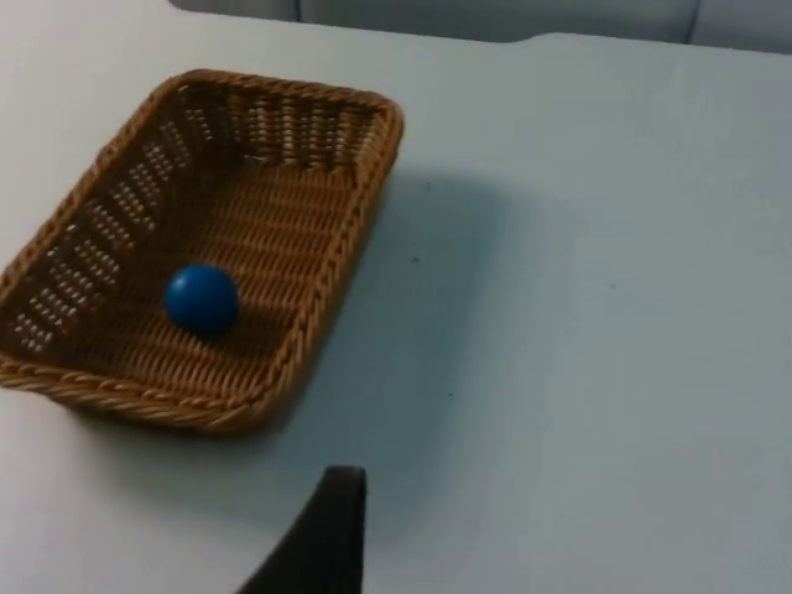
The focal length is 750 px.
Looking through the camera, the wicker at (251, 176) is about 58.8 centimeters away.
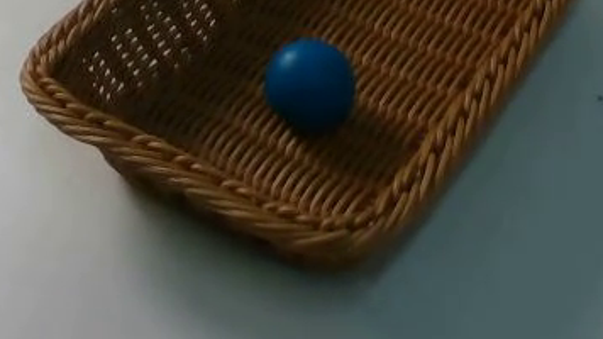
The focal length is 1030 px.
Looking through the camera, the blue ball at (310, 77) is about 47.6 centimeters away.
